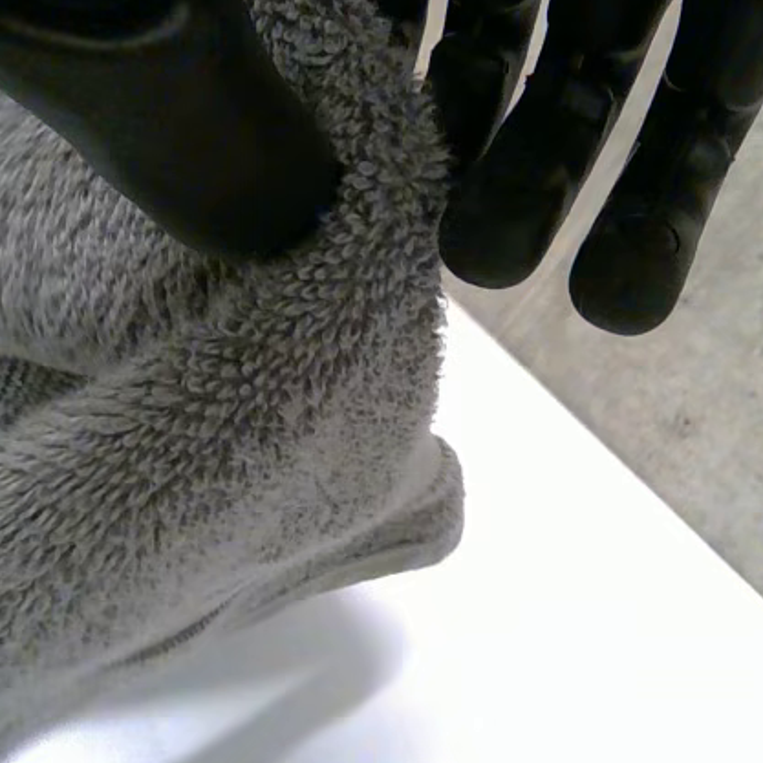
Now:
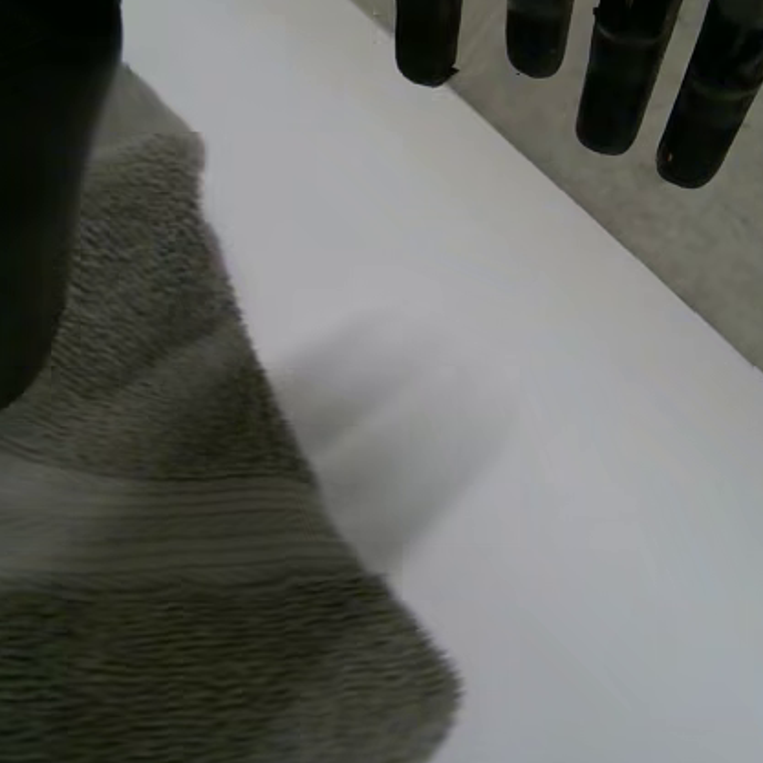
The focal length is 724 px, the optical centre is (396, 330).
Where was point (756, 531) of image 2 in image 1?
out of view
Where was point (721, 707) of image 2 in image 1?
out of view
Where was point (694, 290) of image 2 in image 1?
[720, 538]
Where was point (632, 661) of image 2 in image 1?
out of view
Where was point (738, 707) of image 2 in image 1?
out of view
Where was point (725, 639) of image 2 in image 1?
out of view
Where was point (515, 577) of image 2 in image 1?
out of view
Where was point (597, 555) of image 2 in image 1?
out of view
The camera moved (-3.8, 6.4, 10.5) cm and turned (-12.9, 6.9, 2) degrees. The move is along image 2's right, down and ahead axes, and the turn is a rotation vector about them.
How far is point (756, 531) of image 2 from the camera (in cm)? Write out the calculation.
In image 1: out of view, so can't triangulate
Estimated depth ≈ 48.7 cm
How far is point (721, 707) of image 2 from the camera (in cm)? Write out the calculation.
In image 1: out of view, so can't triangulate
Estimated depth ≈ 39.2 cm
